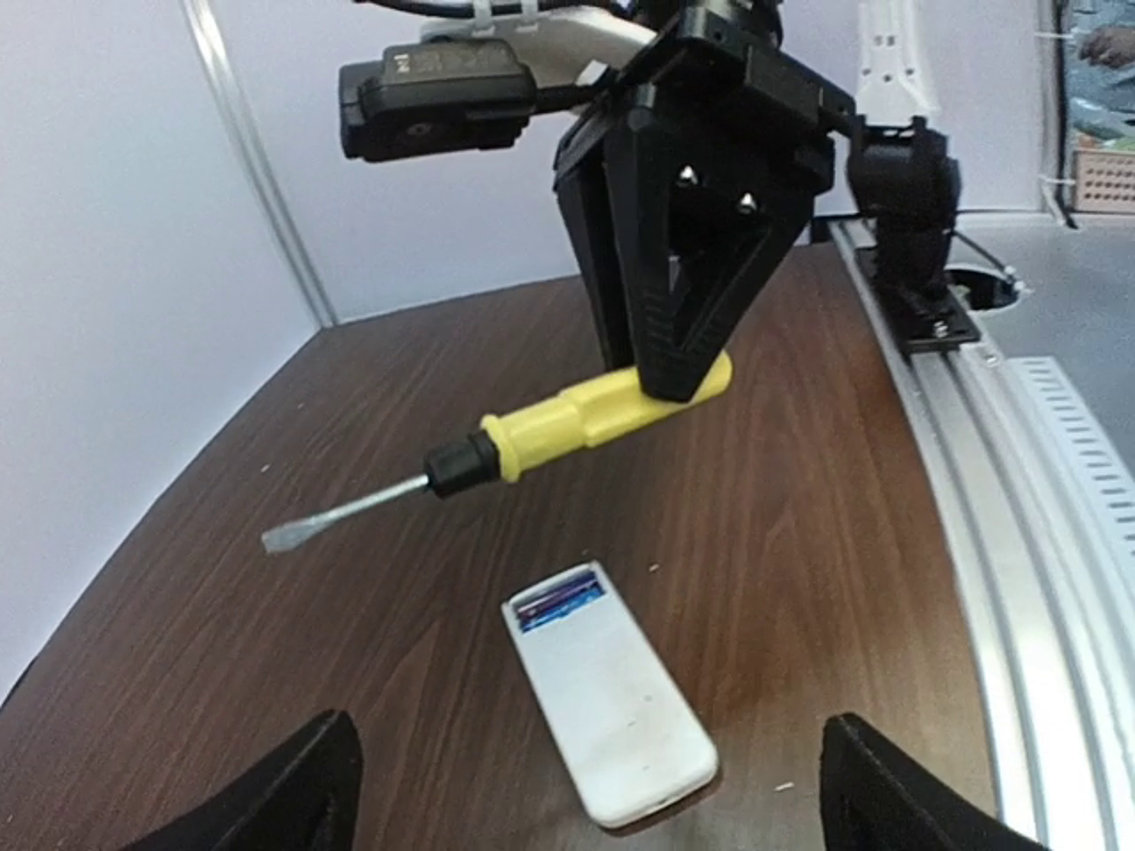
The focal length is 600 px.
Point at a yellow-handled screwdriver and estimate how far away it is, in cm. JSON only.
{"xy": [609, 406], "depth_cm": 16.9}
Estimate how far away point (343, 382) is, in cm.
62.2
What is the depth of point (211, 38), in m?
0.59
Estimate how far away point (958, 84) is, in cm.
48.4
